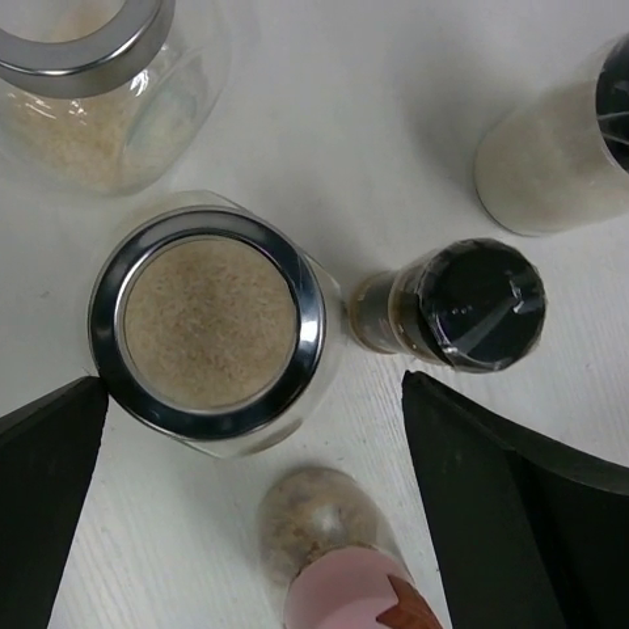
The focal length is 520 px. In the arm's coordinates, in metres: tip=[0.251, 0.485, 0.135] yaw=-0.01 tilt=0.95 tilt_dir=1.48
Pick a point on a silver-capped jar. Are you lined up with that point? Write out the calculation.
Silver-capped jar: at (214, 317)
Going straight down, the gripper lands at: (253, 385)
Offset right in the picture ~ -0.010 m
Offset up in the picture ~ 0.019 m
Picture right, in the arm's axes = (cos(yaw), sin(yaw)) = (cos(-0.01), sin(-0.01)) = (1.000, -0.010)
Picture up, in the arm's axes = (-sin(yaw), cos(yaw)) = (0.010, 1.000)
Move = offset right * picture right + offset up * picture up = -0.010 * (1.000, -0.010) + 0.019 * (0.010, 1.000) = (-0.010, 0.019) m
Goal = tip + move = (0.251, 0.485) + (-0.010, 0.019) = (0.241, 0.504) m
Length of the move = sqrt((-0.010)**2 + 0.019**2) = 0.021 m
Lined up (within 0.02 m)? 0.021 >= 0.02, so no
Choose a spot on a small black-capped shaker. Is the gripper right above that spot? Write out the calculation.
Small black-capped shaker: at (461, 308)
Going straight down, the gripper lands at: (253, 385)
Offset right in the picture ~ 0.062 m
Offset up in the picture ~ 0.021 m
Picture right, in the arm's axes = (cos(yaw), sin(yaw)) = (cos(-0.01), sin(-0.01)) = (1.000, -0.010)
Picture up, in the arm's axes = (-sin(yaw), cos(yaw)) = (0.010, 1.000)
Move = offset right * picture right + offset up * picture up = 0.062 * (1.000, -0.010) + 0.021 * (0.010, 1.000) = (0.062, 0.020) m
Goal = tip + move = (0.251, 0.485) + (0.062, 0.020) = (0.313, 0.505) m
Length of the move = sqrt(0.062**2 + 0.020**2) = 0.065 m
Lined up (within 0.02 m)? 0.065 >= 0.02, so no
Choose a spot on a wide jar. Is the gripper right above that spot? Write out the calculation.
Wide jar: at (92, 92)
Going straight down, the gripper lands at: (253, 385)
Offset right in the picture ~ -0.048 m
Offset up in the picture ~ 0.090 m
Picture right, in the arm's axes = (cos(yaw), sin(yaw)) = (cos(-0.01), sin(-0.01)) = (1.000, -0.010)
Picture up, in the arm's axes = (-sin(yaw), cos(yaw)) = (0.010, 1.000)
Move = offset right * picture right + offset up * picture up = -0.048 * (1.000, -0.010) + 0.090 * (0.010, 1.000) = (-0.047, 0.090) m
Goal = tip + move = (0.251, 0.485) + (-0.047, 0.090) = (0.204, 0.575) m
Length of the move = sqrt((-0.047)**2 + 0.090**2) = 0.102 m
Lined up (within 0.02 m)? 0.102 >= 0.02, so no
